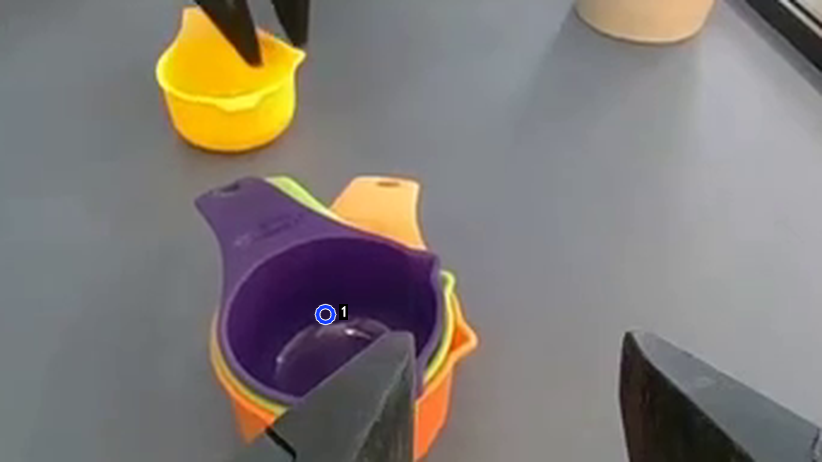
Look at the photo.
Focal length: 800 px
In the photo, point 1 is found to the left of the gripper.
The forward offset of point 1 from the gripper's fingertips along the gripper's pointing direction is 0.189 metres.
